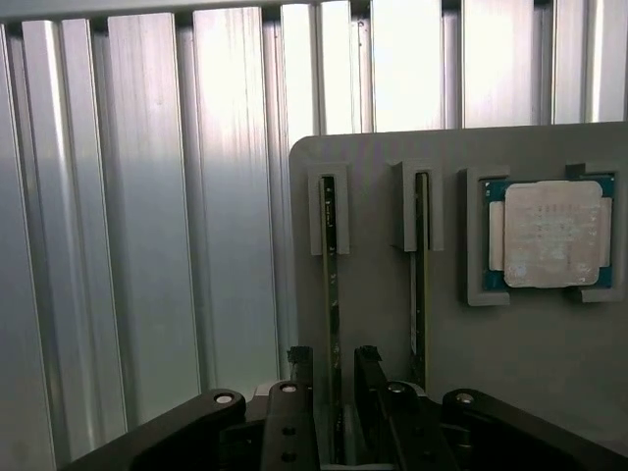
- the square silver processor chip at pixel [552, 216] camera distance: 6 inches
- depth at the grey holder at pixel [404, 171]: 6 inches
